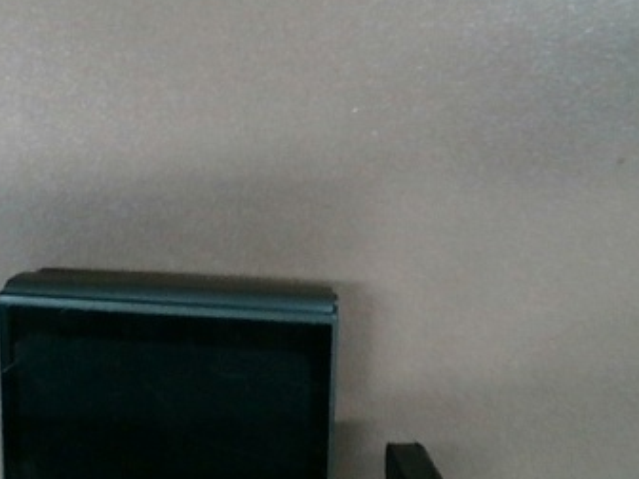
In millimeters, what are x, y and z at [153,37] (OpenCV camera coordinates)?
(-35, -43, 151)

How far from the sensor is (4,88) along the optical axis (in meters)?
0.153

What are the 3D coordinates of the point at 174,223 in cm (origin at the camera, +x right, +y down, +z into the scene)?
(-3.2, -0.4, 15.8)

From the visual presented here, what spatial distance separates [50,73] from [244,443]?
88 millimetres

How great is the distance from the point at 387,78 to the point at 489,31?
2.2cm

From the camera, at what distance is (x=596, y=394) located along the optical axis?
16.4 cm

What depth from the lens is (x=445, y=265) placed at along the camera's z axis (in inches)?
6.28

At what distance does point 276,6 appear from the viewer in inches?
5.88

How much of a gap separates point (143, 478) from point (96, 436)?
0.013 m

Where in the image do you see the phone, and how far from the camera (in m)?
(170, 464), 0.148 m

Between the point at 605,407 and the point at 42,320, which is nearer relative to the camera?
the point at 42,320

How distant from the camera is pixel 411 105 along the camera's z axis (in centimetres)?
15.3

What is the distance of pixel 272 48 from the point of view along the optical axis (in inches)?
5.95

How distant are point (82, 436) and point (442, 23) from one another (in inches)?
4.36

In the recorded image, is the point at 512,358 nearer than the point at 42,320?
No

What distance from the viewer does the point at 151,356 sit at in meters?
0.144

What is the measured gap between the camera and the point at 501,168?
15.5 centimetres
